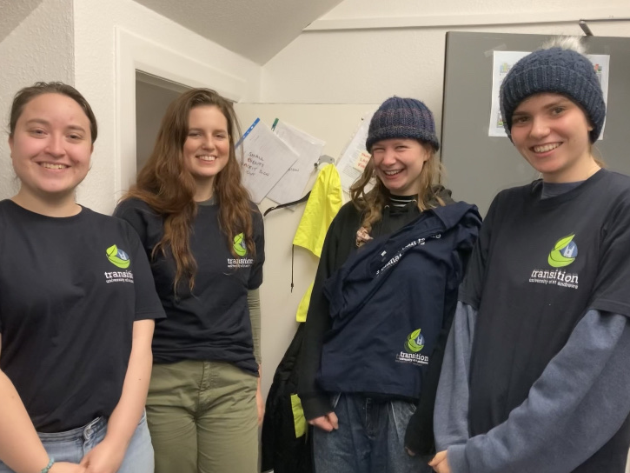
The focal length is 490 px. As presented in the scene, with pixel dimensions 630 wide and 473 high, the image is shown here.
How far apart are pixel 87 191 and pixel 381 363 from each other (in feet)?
3.05

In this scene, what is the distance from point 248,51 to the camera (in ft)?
7.59

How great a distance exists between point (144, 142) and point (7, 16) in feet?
3.99

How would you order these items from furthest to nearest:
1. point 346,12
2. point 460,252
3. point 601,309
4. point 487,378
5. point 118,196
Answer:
point 346,12 → point 118,196 → point 460,252 → point 487,378 → point 601,309

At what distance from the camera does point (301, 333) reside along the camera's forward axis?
2168 mm

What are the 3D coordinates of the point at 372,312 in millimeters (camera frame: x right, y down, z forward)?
(140, 185, 1206)

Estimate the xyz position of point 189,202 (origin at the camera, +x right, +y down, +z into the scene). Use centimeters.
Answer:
(-36, -10, 141)

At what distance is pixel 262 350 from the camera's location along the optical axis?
2279mm

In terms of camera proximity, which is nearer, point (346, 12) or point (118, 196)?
point (118, 196)

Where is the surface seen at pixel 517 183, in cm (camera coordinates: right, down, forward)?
(85, -22, 207)

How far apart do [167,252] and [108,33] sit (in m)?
0.67

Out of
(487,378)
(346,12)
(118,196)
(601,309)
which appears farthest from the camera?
(346,12)

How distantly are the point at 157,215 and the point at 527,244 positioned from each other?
3.12 feet

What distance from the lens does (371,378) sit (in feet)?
3.85

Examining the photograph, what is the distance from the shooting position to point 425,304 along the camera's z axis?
117cm

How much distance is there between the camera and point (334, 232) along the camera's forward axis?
4.53 feet

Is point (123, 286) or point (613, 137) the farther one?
point (613, 137)

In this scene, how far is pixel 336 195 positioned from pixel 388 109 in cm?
92

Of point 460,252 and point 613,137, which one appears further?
point 613,137

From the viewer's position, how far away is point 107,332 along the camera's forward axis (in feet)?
3.45

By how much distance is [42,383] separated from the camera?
3.19ft

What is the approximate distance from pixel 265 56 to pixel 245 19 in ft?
1.35

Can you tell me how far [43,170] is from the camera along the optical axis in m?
1.02
